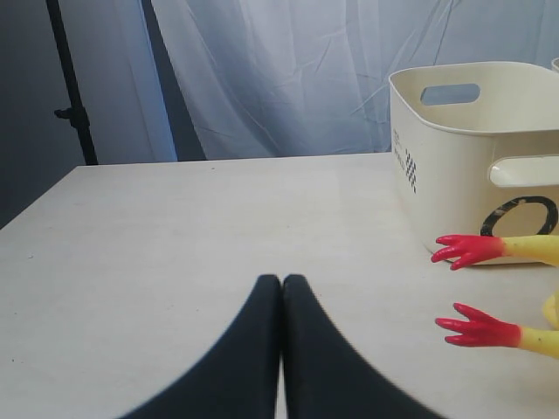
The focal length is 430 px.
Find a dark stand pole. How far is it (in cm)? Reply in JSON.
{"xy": [76, 113], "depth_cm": 78.6}
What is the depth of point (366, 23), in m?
0.735
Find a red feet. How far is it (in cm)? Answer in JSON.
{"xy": [484, 331], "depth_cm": 24.9}
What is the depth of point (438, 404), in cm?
30.0
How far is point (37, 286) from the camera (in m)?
0.456
